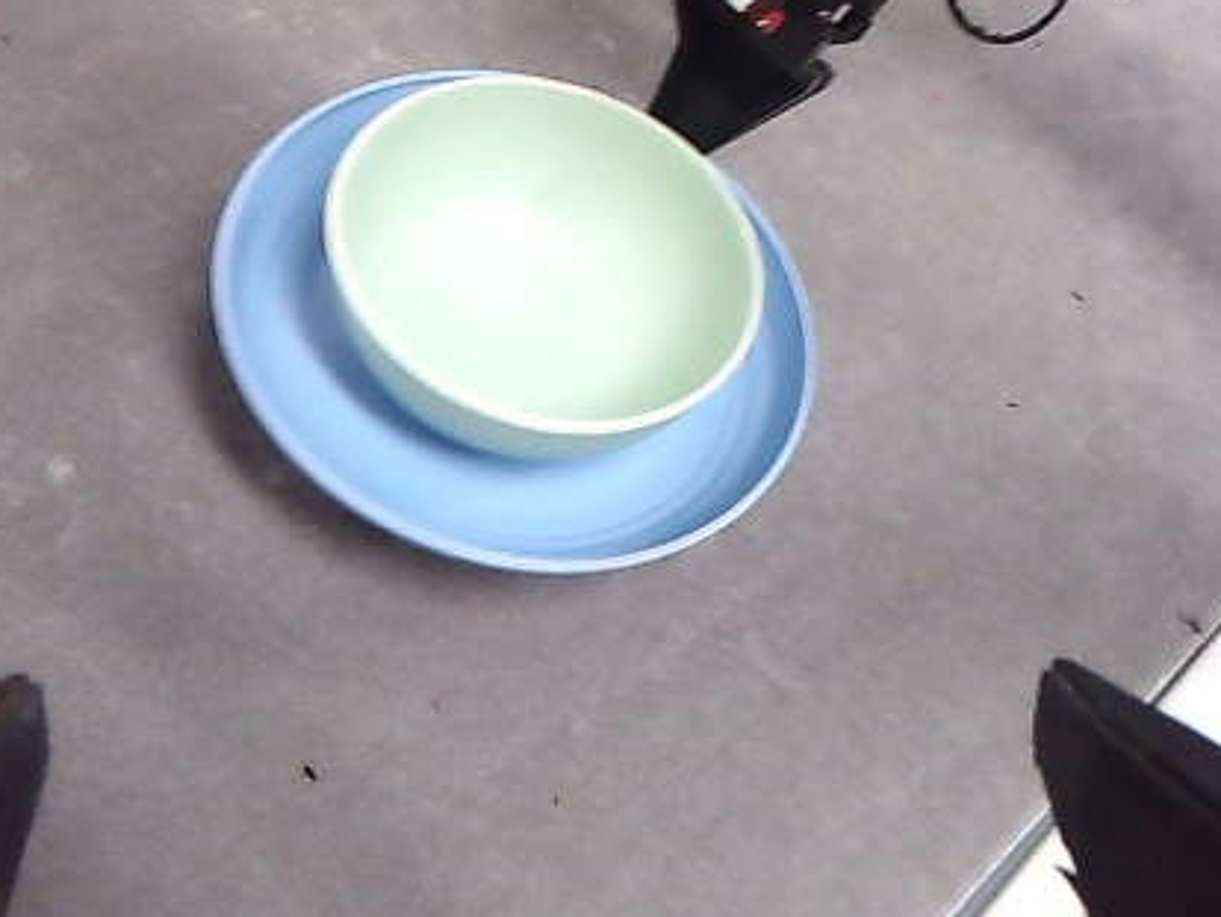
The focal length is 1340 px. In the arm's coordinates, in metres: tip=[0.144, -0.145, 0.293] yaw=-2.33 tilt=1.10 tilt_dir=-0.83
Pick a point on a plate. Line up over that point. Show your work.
Plate: pixel (470, 517)
Going straight down, the gripper lands: below the picture
Gap right in the picture ≈ 0.009 m
Gap up in the picture ≈ 0.201 m
Picture right, in the arm's axes = (cos(yaw), sin(yaw)) = (cos(-2.33), sin(-2.33)) = (-0.688, -0.725)
Picture up, in the arm's axes = (-sin(yaw), cos(yaw)) = (0.725, -0.688)
Move = gap right × picture right + gap up × picture up = 0.009 × (-0.688, -0.725) + 0.201 × (0.725, -0.688) = (0.140, -0.145) m
New position = tip + move = (0.144, -0.145) + (0.140, -0.145) = (0.284, -0.290) m
Distance to move = √(0.140² + (-0.145)²) = 0.202 m
Lined up before the move (within 0.02 m)? 0.202 ≥ 0.02, so no
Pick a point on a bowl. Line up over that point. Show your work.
Bowl: pixel (541, 252)
Going straight down, the gripper lands: below the picture
Gap right in the picture ≈ 0.029 m
Gap up in the picture ≈ 0.313 m
Picture right, in the arm's axes = (cos(yaw), sin(yaw)) = (cos(-2.33), sin(-2.33)) = (-0.688, -0.725)
Picture up, in the arm's axes = (-sin(yaw), cos(yaw)) = (0.725, -0.688)
Move = gap right × picture right + gap up × picture up = 0.029 × (-0.688, -0.725) + 0.313 × (0.725, -0.688) = (0.207, -0.236) m
New position = tip + move = (0.144, -0.145) + (0.207, -0.236) = (0.351, -0.381) m
Distance to move = √(0.207² + (-0.236)²) = 0.314 m
Lined up before the move (within 0.02 m)? 0.314 ≥ 0.02, so no
